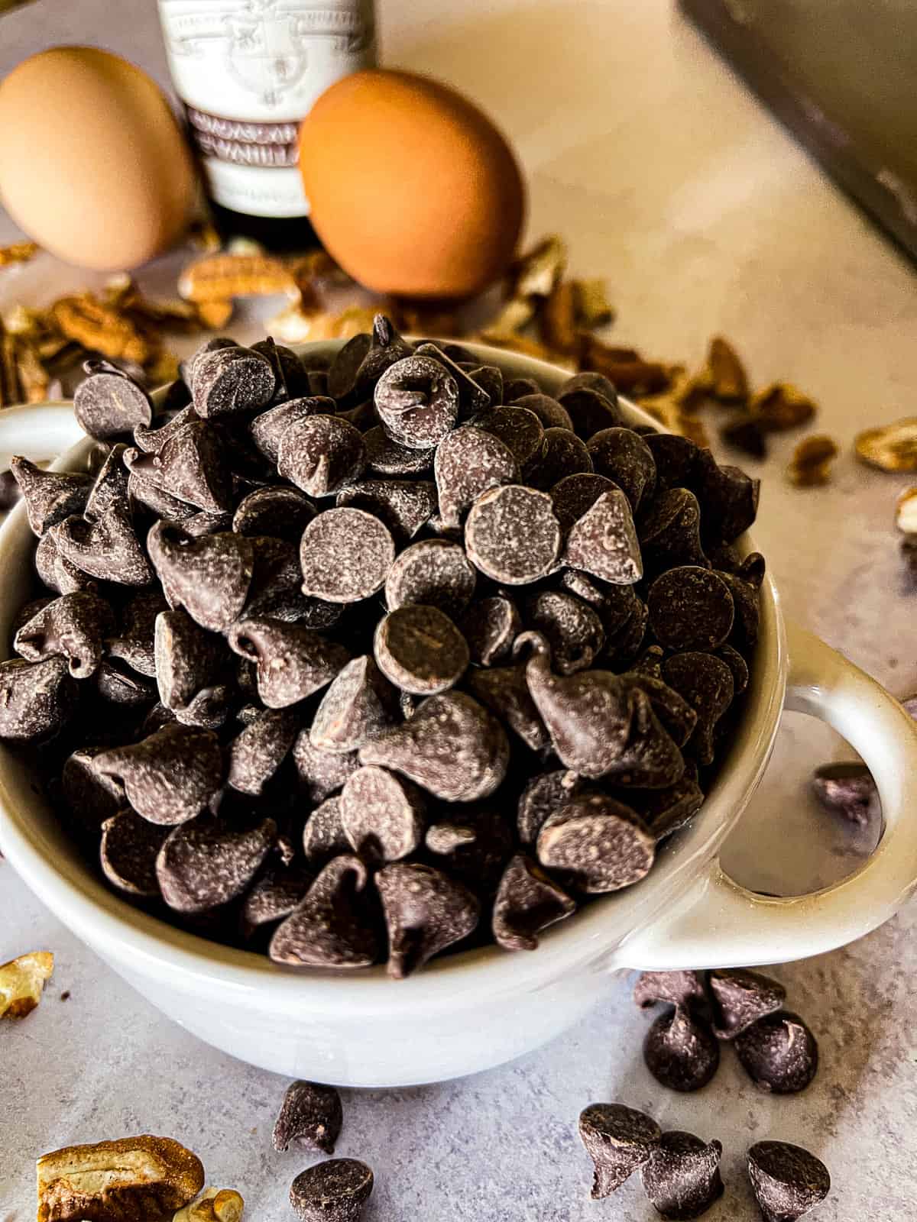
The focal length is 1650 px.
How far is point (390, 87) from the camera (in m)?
0.353
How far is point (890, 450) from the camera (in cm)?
35.2
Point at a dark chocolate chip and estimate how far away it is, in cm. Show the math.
Pixel: (445, 748)
Edges: (361, 747), (509, 753)
Apparent size = sqrt((509 - 361)**2 + (753 - 747)**2) = 148 px
True size ~ 1.8 cm
Distance from the camera = focal length * true size / apparent size = 1650 * 1.8 / 148 = 20.1 cm
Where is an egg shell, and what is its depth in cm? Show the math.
Pixel: (409, 186)
Edges: (327, 91), (495, 279)
Apparent size = sqrt((495 - 327)**2 + (279 - 91)**2) = 252 px
True size ~ 5.4 cm
Distance from the camera = focal length * true size / apparent size = 1650 * 5.4 / 252 = 35.4 cm
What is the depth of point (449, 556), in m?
0.214
